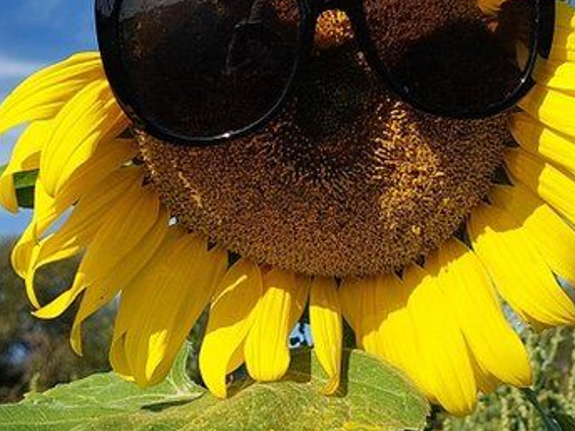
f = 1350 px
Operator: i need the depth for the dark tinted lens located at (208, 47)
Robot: 42.0 centimetres
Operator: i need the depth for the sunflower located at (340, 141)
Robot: 43.7 centimetres
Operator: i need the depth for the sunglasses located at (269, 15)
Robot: 42.0 centimetres
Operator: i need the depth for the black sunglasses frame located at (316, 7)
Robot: 42.0 centimetres
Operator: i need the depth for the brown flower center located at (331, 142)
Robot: 43.7 centimetres
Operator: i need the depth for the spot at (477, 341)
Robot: 42.4 centimetres
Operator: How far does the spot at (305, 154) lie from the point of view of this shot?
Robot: 43.6 centimetres
